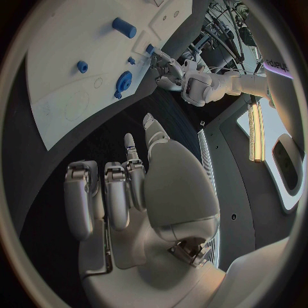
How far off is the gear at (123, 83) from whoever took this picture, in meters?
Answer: 0.218 meters, roughly.
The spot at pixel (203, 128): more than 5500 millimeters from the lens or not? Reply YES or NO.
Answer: NO.
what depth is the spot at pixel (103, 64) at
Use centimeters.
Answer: 12.3 centimeters from the camera.
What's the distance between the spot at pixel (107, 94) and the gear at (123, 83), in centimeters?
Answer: Estimated: 5.4 centimeters.
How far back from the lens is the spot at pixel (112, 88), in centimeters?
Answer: Roughly 21.3 centimeters.
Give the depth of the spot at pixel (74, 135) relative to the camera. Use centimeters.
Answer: Around 19.5 centimeters.
